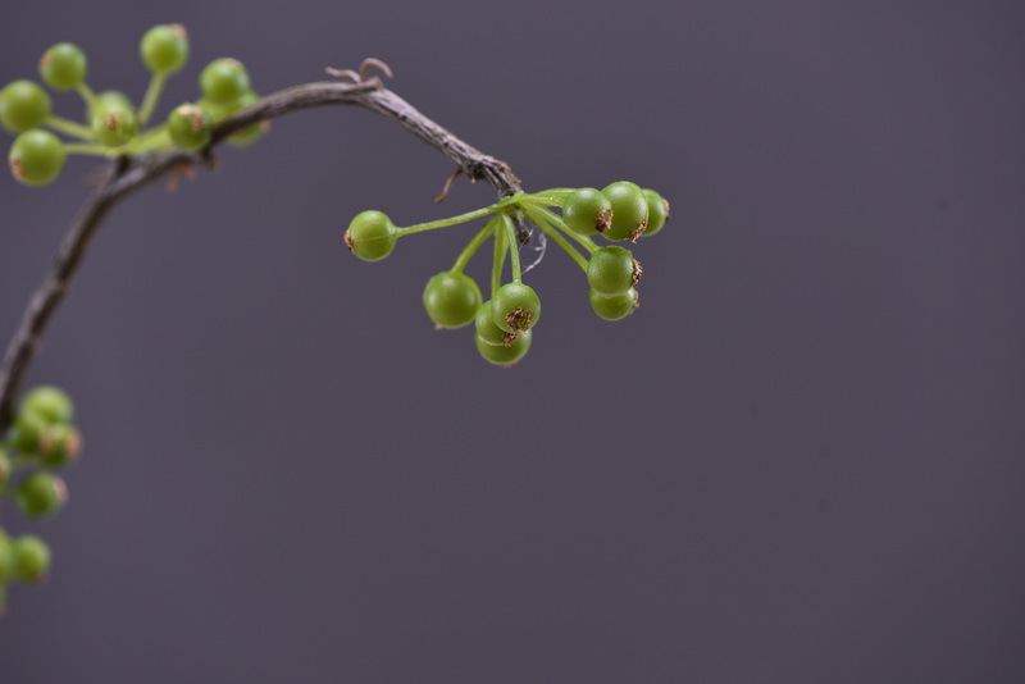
what is distance of the berry cluster at (516, 296) to the camera
Roughly is fine. Answer in a sentence.
From the lens, the berry cluster at (516, 296) is about 0.16 meters away.

Please report the distance between the lens and the round green fruit at (627, 210). Roughly is fine. Answer in a sentence.
In camera coordinates, the round green fruit at (627, 210) has a depth of 0.16 meters.

how long the berry cluster at (516, 296) is? Roughly is fine. Answer in a sentence.
Lengthwise, the berry cluster at (516, 296) comes in at around 0.03 meters.

